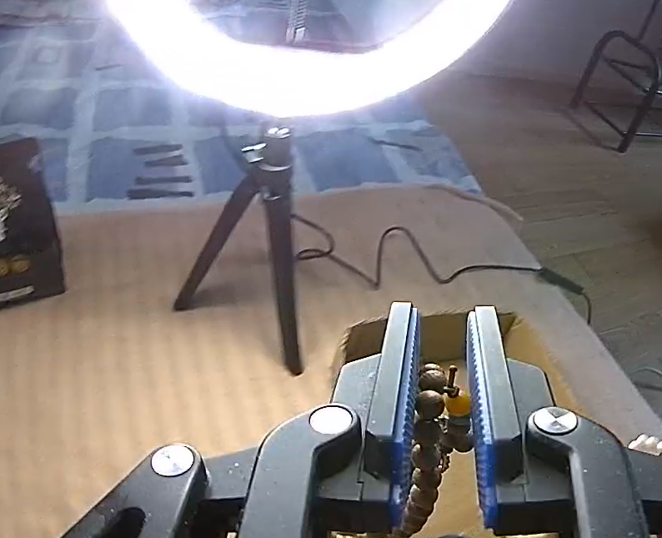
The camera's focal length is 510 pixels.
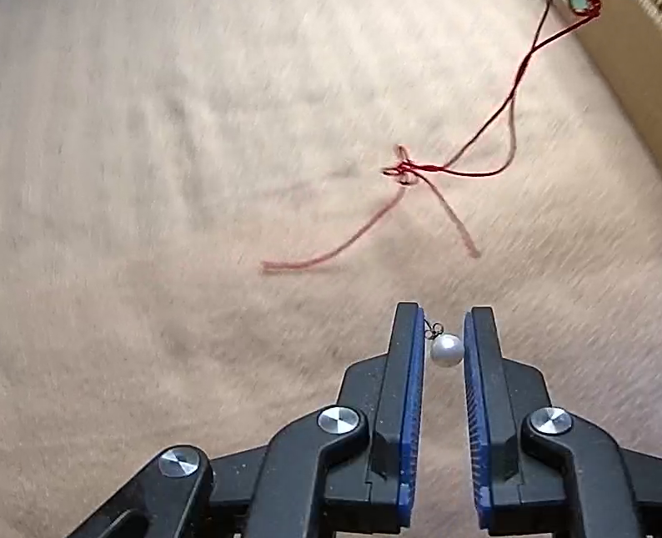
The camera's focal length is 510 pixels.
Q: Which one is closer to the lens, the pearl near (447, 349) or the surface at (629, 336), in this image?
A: pearl near (447, 349)
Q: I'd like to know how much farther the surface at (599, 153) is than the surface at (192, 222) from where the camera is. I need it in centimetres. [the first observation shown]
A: 102.8
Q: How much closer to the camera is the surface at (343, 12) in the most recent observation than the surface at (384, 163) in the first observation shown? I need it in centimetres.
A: 44.4
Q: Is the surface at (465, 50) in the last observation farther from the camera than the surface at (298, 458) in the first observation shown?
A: yes
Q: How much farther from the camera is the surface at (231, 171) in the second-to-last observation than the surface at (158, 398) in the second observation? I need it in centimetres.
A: 46.1
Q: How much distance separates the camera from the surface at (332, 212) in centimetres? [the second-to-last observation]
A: 58.8
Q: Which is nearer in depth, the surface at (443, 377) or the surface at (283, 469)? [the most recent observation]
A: surface at (283, 469)
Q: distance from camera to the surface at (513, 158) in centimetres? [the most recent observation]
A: 21.5
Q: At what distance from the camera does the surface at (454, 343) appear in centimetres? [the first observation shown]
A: 44.3
